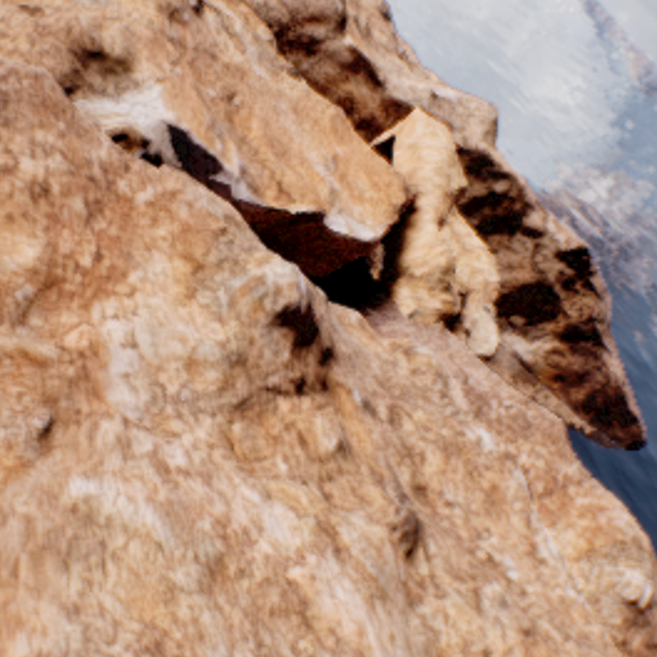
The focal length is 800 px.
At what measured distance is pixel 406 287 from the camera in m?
50.6

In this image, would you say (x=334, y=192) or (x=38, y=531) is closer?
(x=38, y=531)

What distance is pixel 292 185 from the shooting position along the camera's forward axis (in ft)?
129

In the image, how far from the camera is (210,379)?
82.8 ft

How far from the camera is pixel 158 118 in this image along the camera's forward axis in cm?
2977

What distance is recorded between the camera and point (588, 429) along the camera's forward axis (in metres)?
74.1

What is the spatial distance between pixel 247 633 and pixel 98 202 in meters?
13.9

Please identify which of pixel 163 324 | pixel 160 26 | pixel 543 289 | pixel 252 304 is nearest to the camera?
pixel 163 324

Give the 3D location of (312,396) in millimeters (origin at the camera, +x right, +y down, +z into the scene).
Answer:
(-713, 2375, 28375)

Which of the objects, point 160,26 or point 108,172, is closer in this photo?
point 108,172

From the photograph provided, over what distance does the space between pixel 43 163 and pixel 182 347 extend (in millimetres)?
7221

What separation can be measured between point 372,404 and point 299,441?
6.67 meters

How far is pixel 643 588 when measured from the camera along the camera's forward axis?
140ft

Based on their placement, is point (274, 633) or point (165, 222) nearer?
point (274, 633)

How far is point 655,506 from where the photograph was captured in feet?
245

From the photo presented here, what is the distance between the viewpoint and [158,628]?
17715mm

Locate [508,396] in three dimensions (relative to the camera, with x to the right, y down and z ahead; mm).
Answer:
(9868, 3770, 46682)

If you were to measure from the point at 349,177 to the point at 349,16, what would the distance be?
23.9 metres

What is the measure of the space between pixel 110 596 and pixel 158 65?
73.6 ft

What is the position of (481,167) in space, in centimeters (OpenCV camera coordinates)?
(1196, -1308, 6599)

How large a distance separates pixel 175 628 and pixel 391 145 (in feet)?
167

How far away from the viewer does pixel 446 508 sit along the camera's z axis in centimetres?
3240

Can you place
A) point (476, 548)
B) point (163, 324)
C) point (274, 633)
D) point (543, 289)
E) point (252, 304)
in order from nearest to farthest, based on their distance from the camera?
point (274, 633) < point (163, 324) < point (252, 304) < point (476, 548) < point (543, 289)
